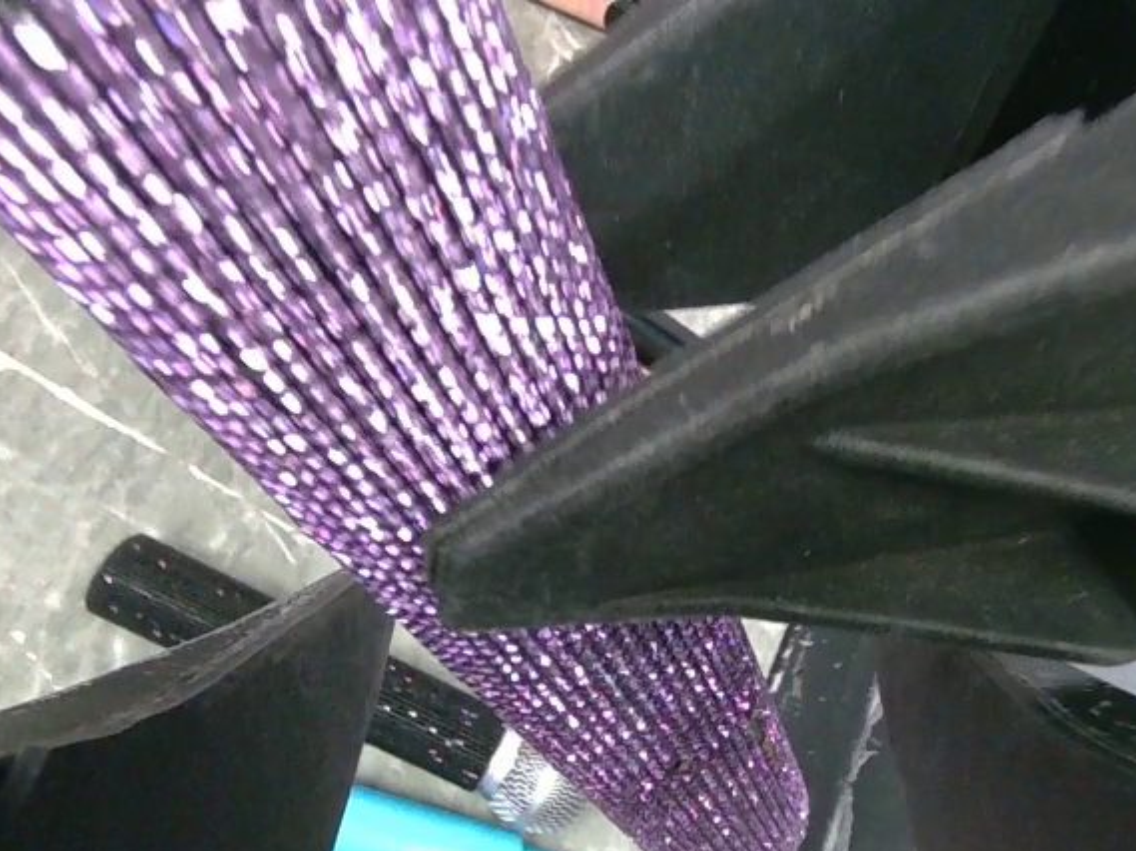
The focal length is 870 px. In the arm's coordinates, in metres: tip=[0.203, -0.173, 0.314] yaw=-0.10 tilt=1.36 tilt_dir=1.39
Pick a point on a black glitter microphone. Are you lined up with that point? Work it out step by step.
Black glitter microphone: at (158, 594)
Where the gripper would land if lowered straight down: (629, 585)
Error right in the picture ≈ -0.121 m
Error up in the picture ≈ 0.065 m
Picture right, in the arm's axes = (cos(yaw), sin(yaw)) = (cos(-0.10), sin(-0.10)) = (0.995, -0.100)
Picture up, in the arm's axes = (-sin(yaw), cos(yaw)) = (0.100, 0.995)
Move = error right * picture right + error up * picture up = -0.121 * (0.995, -0.100) + 0.065 * (0.100, 0.995) = (-0.114, 0.077) m
Target = tip + move = (0.203, -0.173) + (-0.114, 0.077) = (0.089, -0.096) m
Distance to move = sqrt((-0.114)^2 + 0.077^2) = 0.138 m
Lined up (within 0.02 m)? 0.138 >= 0.02, so no
